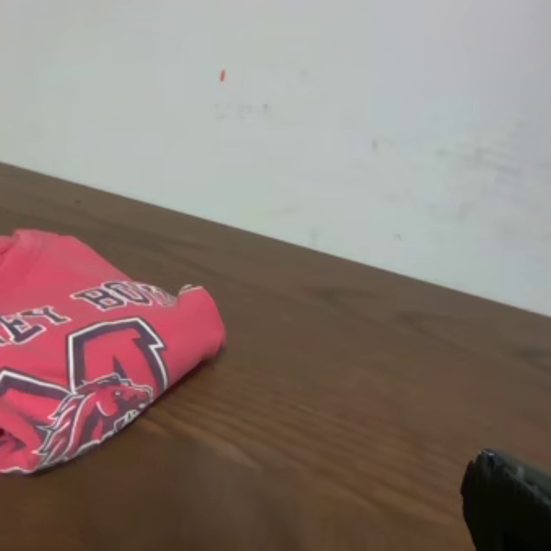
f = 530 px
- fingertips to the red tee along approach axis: 213 millimetres
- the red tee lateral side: left
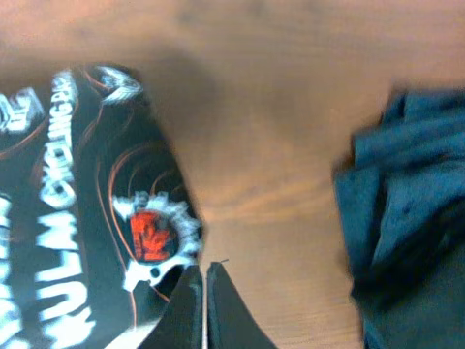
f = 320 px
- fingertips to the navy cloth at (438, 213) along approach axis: 199 millimetres
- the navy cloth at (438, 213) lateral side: right
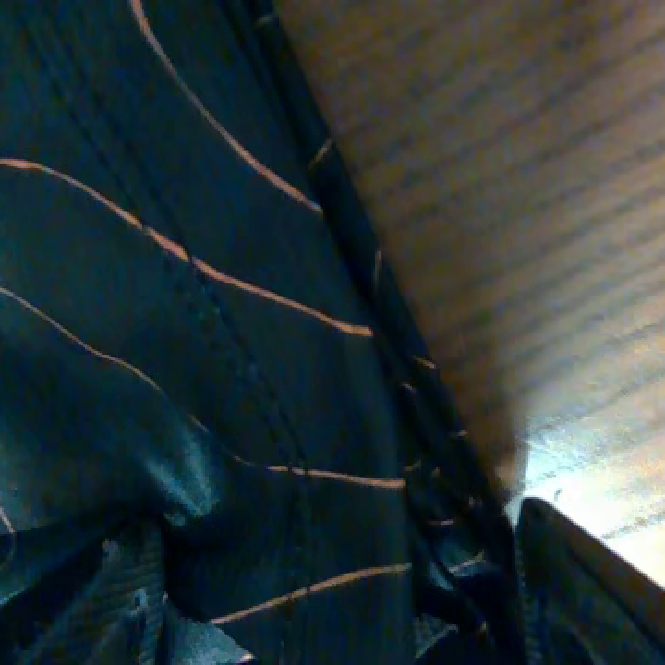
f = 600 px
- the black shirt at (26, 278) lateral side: left
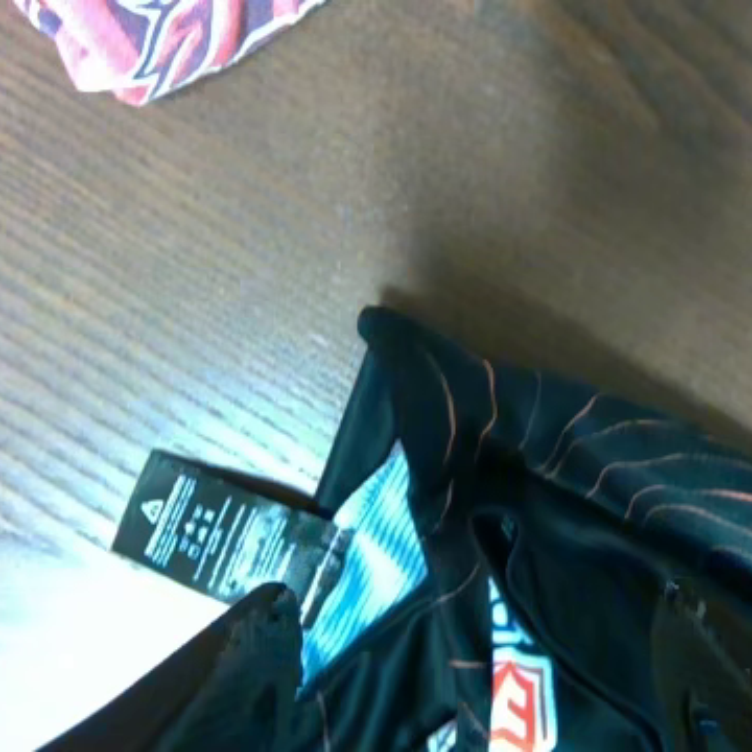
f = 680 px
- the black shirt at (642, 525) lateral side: right
